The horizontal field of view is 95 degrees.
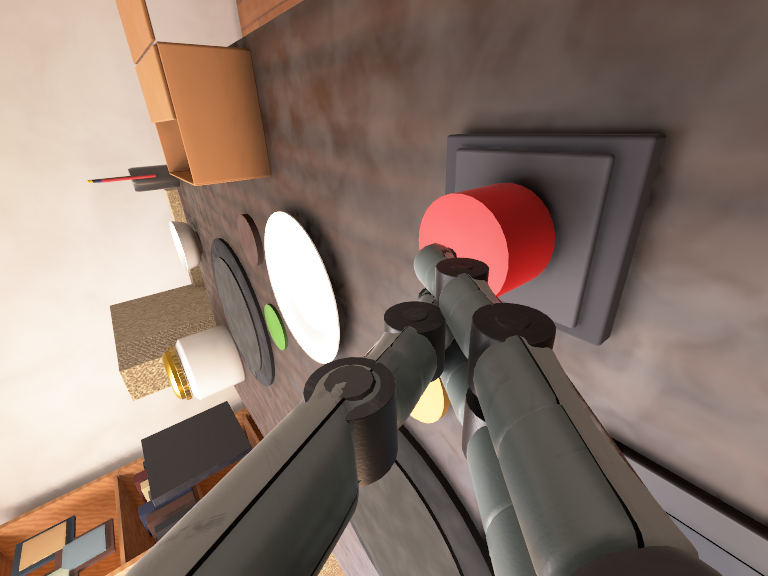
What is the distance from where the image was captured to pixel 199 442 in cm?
204.7

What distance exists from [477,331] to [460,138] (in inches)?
6.57

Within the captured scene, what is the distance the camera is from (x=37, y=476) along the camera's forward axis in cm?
224.7

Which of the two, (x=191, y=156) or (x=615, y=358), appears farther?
(x=191, y=156)

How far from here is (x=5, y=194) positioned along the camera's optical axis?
5.808ft

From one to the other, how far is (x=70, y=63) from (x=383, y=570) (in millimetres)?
2542

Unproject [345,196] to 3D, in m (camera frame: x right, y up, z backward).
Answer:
(-0.039, 0.092, -0.353)

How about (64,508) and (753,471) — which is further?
(64,508)

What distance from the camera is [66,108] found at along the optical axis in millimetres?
1806

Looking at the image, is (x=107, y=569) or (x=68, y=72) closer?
(x=68, y=72)

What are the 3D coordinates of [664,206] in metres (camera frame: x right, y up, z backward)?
(0.122, 0.035, -0.152)

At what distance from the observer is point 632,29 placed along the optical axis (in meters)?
0.14

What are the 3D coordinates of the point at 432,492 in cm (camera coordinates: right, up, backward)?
(5.0, -21.2, -36.3)

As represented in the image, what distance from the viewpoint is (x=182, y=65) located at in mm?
389

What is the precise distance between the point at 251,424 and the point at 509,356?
3245 millimetres

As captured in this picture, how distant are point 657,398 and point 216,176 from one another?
48.4 cm

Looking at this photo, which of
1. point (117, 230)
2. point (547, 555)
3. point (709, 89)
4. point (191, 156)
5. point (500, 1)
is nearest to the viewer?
point (547, 555)

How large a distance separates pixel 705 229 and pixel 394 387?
15.3 centimetres

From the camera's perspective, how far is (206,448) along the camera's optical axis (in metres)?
2.01

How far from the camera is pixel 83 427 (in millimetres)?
2320

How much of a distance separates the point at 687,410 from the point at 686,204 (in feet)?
0.32

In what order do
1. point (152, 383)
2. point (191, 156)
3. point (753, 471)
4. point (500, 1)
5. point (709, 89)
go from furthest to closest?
point (152, 383), point (191, 156), point (500, 1), point (753, 471), point (709, 89)

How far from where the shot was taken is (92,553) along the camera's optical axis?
190.3 centimetres
